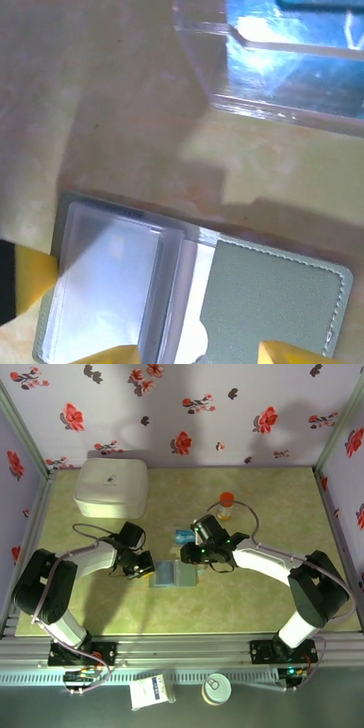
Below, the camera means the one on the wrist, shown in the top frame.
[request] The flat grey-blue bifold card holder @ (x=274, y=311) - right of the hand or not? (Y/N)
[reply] Y
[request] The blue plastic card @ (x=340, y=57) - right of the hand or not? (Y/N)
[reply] Y
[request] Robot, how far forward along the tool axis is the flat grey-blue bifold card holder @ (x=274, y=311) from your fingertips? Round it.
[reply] 5 cm more.
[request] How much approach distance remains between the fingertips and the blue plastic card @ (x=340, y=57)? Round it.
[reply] Roughly 7 cm.
